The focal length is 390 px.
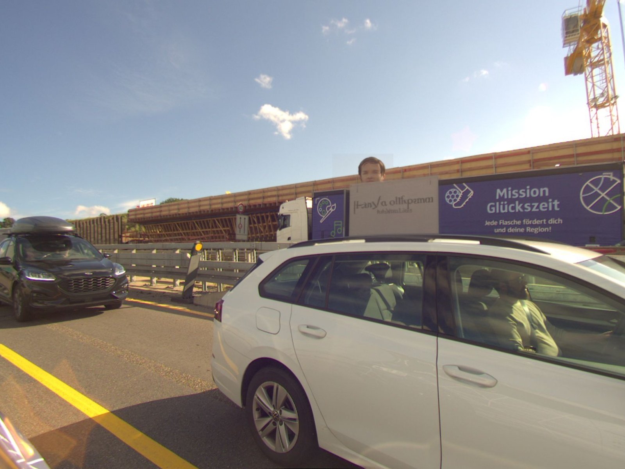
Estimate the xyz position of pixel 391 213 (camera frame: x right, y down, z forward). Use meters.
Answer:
(3.76, -0.97, 18.46)

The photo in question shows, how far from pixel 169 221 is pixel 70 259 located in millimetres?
35901

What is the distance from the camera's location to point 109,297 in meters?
7.86

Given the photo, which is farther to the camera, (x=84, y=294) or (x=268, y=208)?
(x=268, y=208)

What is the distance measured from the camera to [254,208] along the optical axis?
3304 cm

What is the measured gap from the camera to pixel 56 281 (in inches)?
285

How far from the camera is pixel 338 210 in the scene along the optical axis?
20.4 m

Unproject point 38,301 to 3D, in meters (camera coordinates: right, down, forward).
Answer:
(-4.99, 1.19, 7.14)

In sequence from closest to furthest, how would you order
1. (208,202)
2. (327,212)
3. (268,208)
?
(327,212) → (268,208) → (208,202)

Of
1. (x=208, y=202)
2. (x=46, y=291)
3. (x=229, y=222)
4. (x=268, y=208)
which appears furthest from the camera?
(x=229, y=222)

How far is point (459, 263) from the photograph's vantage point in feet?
6.68

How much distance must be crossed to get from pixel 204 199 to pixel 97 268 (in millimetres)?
30633

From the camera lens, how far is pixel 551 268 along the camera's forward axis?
1.70m

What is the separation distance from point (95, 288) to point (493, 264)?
25.8ft

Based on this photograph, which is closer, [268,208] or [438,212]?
[438,212]

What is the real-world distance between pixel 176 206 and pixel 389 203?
28245mm

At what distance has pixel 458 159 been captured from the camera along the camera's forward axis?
22187 mm

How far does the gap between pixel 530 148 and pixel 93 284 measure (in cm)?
2036

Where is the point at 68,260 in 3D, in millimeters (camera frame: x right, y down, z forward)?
(-5208, 525, 8334)

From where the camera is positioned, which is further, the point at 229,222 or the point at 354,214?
the point at 229,222

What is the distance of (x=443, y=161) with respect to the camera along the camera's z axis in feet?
74.7

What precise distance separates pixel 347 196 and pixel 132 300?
1255 centimetres

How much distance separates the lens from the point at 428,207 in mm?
17300
